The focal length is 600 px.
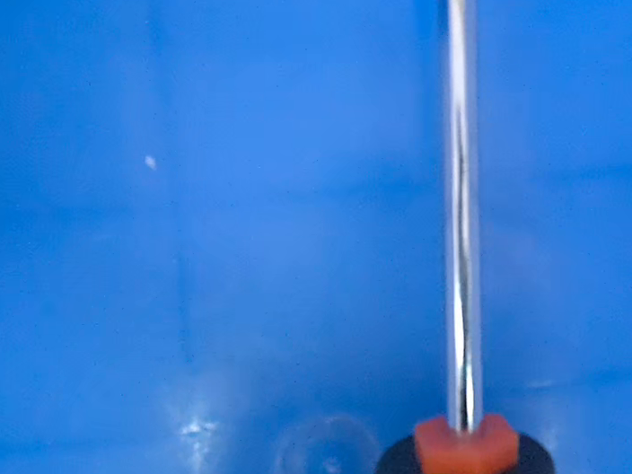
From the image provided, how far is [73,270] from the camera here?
0.350ft

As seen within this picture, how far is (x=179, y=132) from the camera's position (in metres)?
0.103

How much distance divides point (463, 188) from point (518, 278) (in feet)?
0.060

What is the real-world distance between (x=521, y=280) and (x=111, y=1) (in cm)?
7.6

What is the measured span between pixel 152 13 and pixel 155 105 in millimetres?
13

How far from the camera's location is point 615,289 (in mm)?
96

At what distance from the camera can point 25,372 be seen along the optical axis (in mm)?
109

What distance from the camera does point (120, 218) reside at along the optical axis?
105 millimetres

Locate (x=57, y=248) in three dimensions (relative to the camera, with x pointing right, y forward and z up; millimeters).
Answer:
(-37, 107, -2)

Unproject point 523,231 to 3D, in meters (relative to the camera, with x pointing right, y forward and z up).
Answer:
(0.035, 0.098, 0.001)

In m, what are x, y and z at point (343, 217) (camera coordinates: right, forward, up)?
(0.005, 0.101, 0.003)

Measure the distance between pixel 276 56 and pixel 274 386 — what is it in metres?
0.050

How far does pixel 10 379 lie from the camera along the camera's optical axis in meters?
0.109

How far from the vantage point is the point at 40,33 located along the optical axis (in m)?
0.105

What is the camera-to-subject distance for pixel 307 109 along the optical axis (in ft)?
0.330

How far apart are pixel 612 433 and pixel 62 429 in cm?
9.1

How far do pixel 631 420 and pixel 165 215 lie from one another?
0.085 metres

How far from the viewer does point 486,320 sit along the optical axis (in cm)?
9.9
